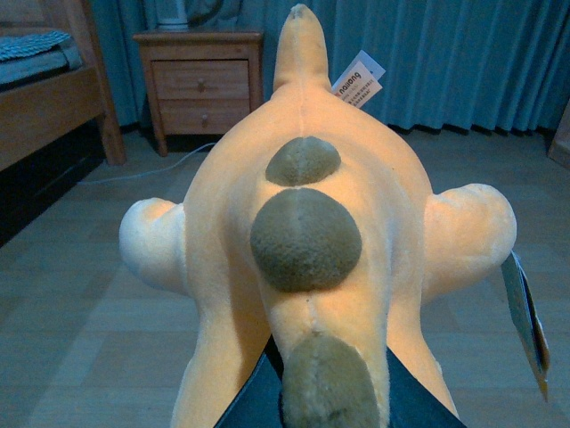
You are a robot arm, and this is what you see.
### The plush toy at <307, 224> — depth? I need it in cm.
6.6 centimeters

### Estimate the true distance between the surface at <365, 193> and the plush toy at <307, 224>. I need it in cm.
2.4 centimeters

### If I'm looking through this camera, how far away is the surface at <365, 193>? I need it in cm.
8.4 centimeters

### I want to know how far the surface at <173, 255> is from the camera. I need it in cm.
13.9 centimeters

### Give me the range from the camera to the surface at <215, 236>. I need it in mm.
122 millimeters

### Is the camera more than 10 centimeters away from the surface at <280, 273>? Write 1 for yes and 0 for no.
0

